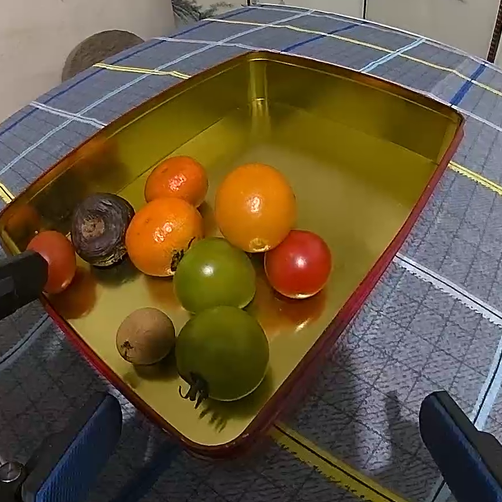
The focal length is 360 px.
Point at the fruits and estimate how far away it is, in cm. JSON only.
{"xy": [210, 244], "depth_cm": 14.7}
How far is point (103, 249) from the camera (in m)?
0.17
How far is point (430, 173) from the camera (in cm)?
22.0
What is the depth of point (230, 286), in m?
0.14
